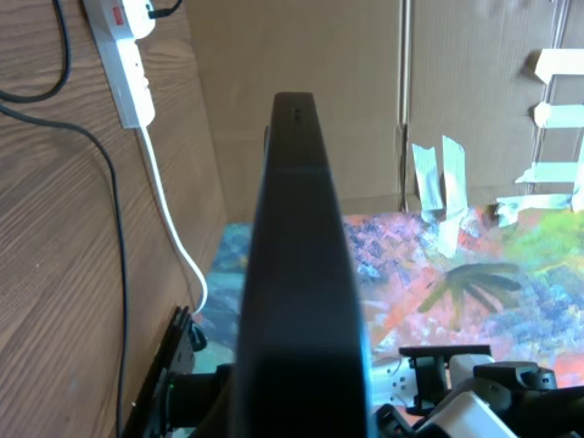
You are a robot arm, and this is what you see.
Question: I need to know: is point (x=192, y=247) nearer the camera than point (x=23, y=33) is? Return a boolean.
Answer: false

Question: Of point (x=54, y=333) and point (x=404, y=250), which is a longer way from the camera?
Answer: point (x=404, y=250)

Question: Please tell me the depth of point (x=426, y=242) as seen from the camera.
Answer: around 104.3 cm

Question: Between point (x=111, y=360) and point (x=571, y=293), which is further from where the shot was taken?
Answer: point (x=571, y=293)

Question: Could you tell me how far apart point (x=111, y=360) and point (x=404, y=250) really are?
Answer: around 80.5 cm

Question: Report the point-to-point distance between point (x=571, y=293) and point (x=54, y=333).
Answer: around 128.6 cm

